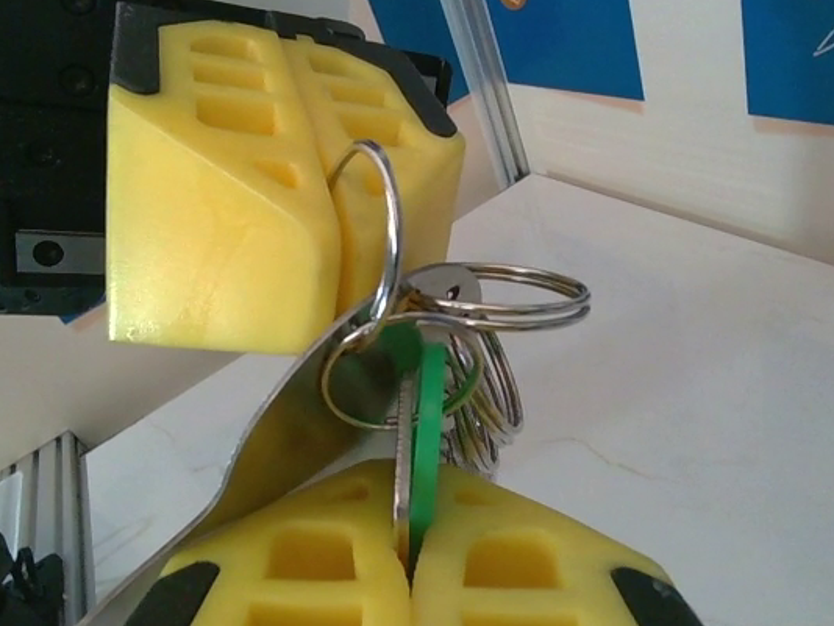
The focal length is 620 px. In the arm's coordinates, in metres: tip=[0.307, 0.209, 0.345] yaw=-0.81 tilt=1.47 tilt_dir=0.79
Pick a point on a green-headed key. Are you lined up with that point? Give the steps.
Green-headed key: at (428, 425)
Spot straight below the gripper: (414, 495)
Error right in the image ≈ 0.011 m
Error up in the image ≈ -0.012 m (measured parallel to the ground, though from here the point appears above the landing spot)
Image right, in the arm's axes = (cos(yaw), sin(yaw)) = (cos(-0.81), sin(-0.81)) = (0.689, -0.724)
Image up, in the arm's axes = (-sin(yaw), cos(yaw)) = (0.724, 0.689)
Move = error right × image right + error up × image up = 0.011 × (0.689, -0.724) + (-0.012) × (0.724, 0.689) = (-0.001, -0.016) m
Goal = tip + move = (0.307, 0.209) + (-0.001, -0.016) = (0.306, 0.193) m
Distance to move = √((-0.001)² + (-0.016)²) = 0.016 m
Lined up (within 0.02 m)? 0.016 < 0.02, so yes
